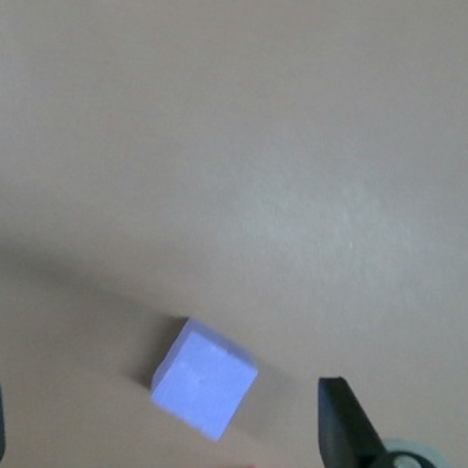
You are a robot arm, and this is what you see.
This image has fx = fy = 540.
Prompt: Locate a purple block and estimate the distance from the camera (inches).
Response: (205,377), 15 in

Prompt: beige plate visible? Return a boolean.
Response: False

